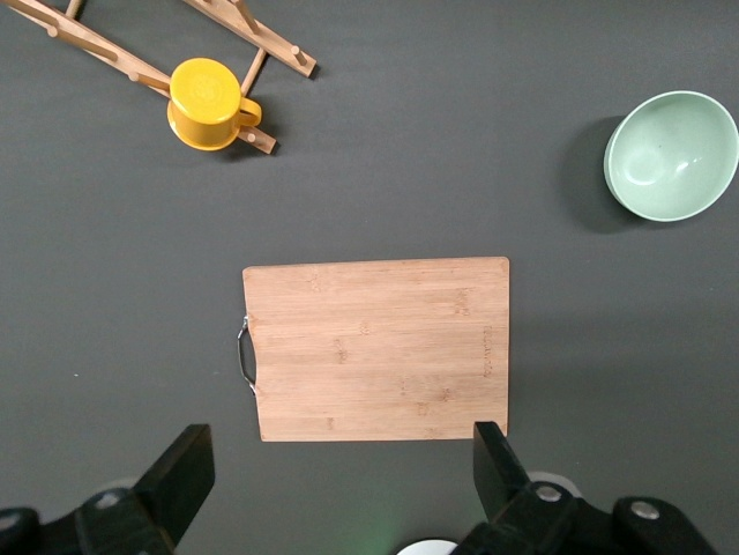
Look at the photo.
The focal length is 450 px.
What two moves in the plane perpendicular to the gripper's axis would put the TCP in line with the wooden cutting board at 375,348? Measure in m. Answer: 0.013m right / 0.058m down.
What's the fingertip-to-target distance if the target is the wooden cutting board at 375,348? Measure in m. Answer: 0.409m.
